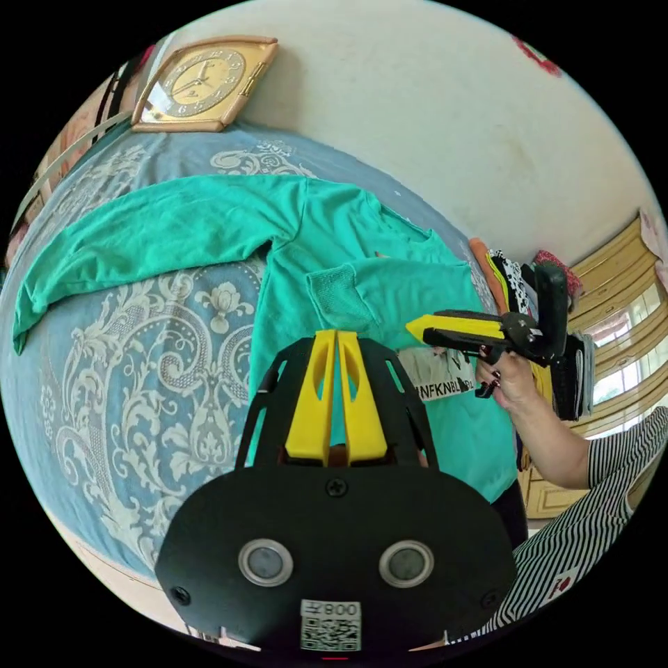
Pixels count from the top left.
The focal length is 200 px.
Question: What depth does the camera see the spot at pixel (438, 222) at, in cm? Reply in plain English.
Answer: The spot at pixel (438, 222) lies at roughly 70.3 centimeters from the camera.

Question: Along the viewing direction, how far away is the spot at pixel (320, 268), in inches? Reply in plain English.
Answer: Seen from the camera, the spot at pixel (320, 268) lies at a depth of 11.2 inches.

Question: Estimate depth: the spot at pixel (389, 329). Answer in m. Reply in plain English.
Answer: The camera is separated from the spot at pixel (389, 329) by 0.314 meters.

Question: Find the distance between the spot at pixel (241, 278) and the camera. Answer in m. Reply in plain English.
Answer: From the viewpoint of this photo, the spot at pixel (241, 278) is 0.239 meters away.

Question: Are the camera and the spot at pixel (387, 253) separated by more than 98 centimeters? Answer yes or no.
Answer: no

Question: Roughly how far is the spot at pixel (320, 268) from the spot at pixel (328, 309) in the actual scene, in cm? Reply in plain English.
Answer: The vector from the spot at pixel (320, 268) to the spot at pixel (328, 309) has a length of 7.2 centimeters.

